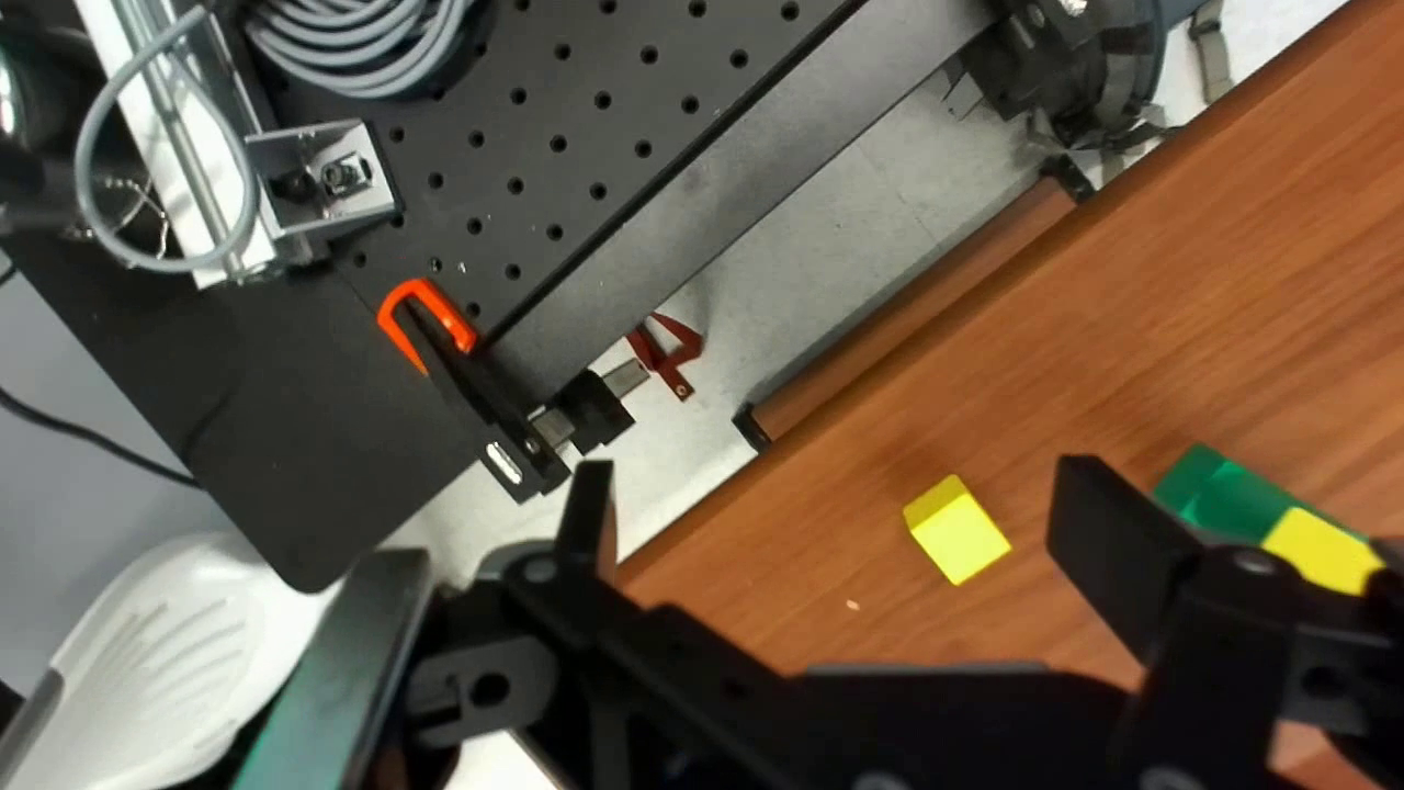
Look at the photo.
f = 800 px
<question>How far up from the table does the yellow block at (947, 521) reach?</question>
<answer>It stands 3.0 centimeters high.</answer>
